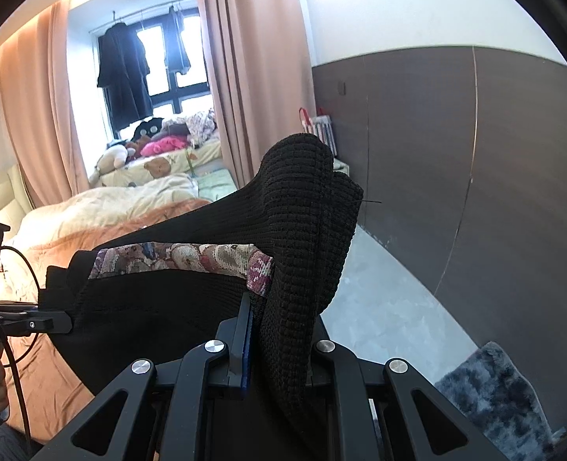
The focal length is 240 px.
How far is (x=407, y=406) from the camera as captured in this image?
5.1 centimetres

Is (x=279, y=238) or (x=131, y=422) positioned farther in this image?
(x=279, y=238)

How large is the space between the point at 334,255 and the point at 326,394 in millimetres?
51

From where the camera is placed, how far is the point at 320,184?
86 millimetres

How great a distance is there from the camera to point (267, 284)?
0.104 m

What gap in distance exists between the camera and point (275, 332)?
86 millimetres

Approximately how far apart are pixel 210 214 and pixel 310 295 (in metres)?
0.084

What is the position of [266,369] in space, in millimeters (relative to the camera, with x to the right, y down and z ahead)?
(-6, 56, 89)

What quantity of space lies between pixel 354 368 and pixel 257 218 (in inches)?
3.04

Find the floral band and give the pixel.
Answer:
(177,258)

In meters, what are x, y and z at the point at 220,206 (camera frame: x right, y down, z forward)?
(-0.035, -0.014, 0.135)

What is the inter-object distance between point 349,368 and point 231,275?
8.1 centimetres

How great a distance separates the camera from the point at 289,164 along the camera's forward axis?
0.091 meters

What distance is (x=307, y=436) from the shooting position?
0.077 meters

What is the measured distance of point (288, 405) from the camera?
0.245ft

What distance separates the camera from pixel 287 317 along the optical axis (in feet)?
0.270

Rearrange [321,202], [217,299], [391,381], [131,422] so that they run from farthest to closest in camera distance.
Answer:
[217,299] > [321,202] > [391,381] > [131,422]

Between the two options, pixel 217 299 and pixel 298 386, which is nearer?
pixel 298 386
